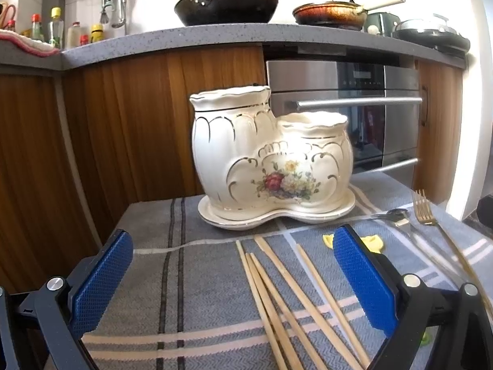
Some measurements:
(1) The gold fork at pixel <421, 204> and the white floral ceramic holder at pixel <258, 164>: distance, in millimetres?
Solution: 239
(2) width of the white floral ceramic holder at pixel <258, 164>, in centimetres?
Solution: 16.3
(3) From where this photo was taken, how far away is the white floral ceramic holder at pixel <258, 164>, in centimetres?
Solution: 23.2
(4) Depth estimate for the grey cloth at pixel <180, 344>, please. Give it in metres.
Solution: 0.135
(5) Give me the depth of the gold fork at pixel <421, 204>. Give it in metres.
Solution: 0.260
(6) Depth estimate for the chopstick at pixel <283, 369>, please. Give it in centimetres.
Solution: 11.0
